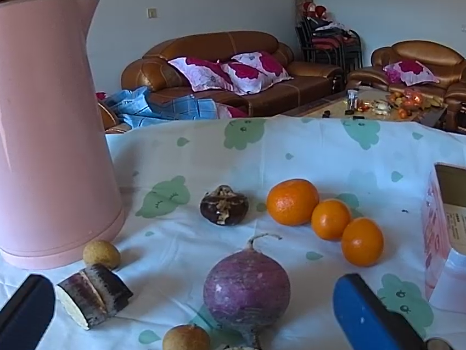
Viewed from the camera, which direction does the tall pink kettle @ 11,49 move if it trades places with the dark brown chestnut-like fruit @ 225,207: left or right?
right

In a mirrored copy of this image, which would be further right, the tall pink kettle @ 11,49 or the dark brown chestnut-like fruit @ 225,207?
the tall pink kettle

